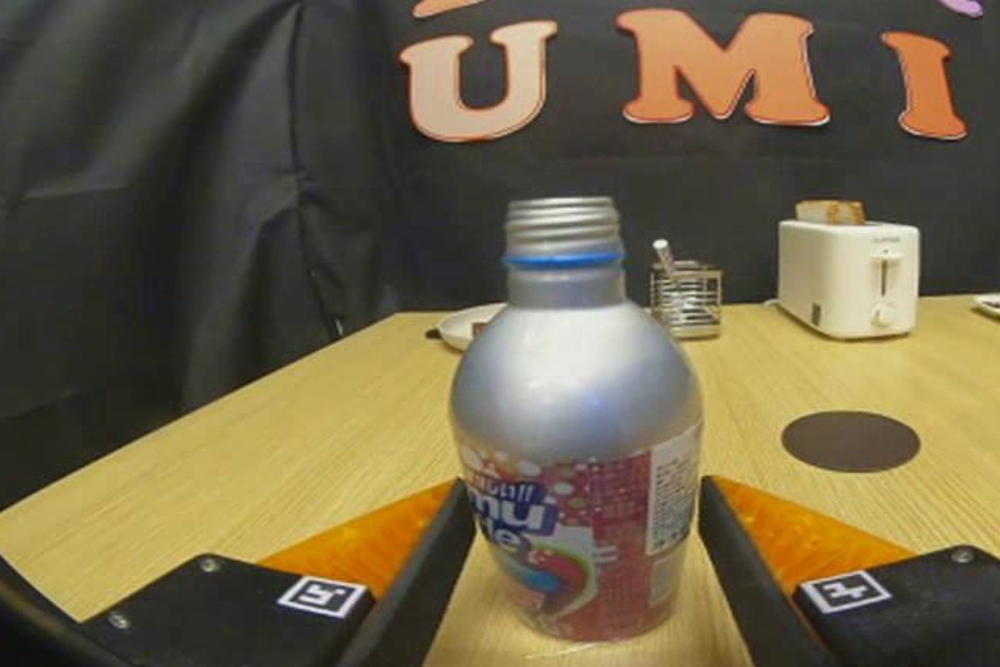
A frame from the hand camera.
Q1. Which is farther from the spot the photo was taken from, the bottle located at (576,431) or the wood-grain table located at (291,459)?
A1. I'd go with the wood-grain table.

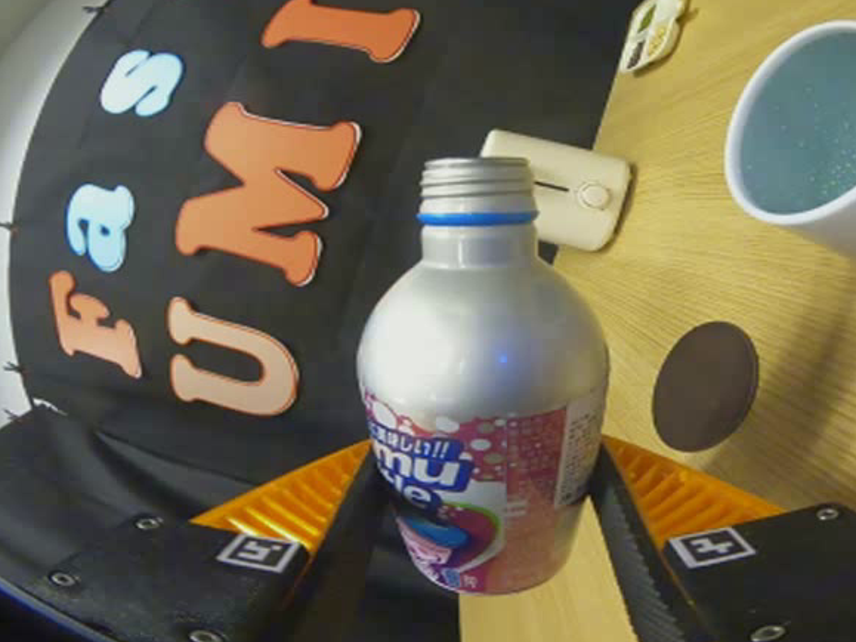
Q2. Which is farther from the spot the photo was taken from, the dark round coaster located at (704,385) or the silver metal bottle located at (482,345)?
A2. I'd go with the dark round coaster.

